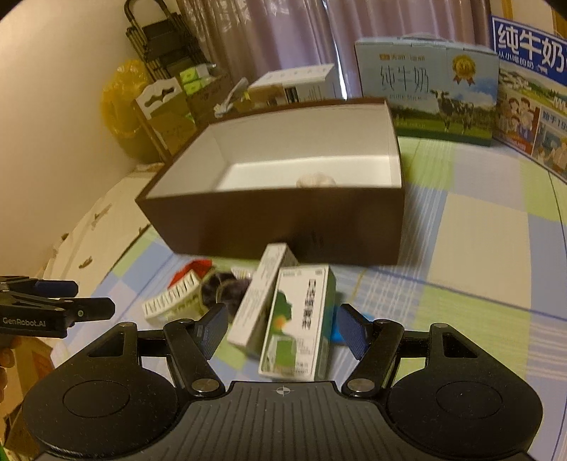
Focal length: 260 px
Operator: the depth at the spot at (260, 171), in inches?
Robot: about 20.0 in
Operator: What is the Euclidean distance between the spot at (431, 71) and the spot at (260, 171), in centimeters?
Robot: about 38.6 cm
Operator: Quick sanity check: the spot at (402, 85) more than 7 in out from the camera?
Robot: yes
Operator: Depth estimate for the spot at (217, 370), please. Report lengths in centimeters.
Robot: about 26.6 cm
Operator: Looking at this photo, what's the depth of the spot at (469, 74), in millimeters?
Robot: about 307 mm
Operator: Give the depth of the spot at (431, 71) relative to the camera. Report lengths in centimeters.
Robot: about 34.1 cm
